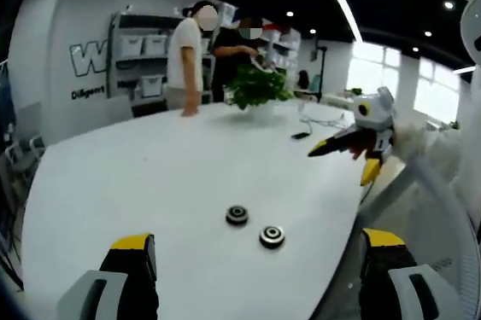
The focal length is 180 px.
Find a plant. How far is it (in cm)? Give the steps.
Pixel: (255, 86)
Endpoints: (230, 90), (285, 78)
Span in pixels = √((285 - 230)² + (90 - 78)²) = 56 px
True span ≈ 28.7 cm
Depth = focal length · true span / span in pixels = 180 · 28.7 / 56 = 92.2 cm
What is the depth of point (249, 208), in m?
0.367
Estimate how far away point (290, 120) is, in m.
1.074
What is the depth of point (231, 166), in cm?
52.1
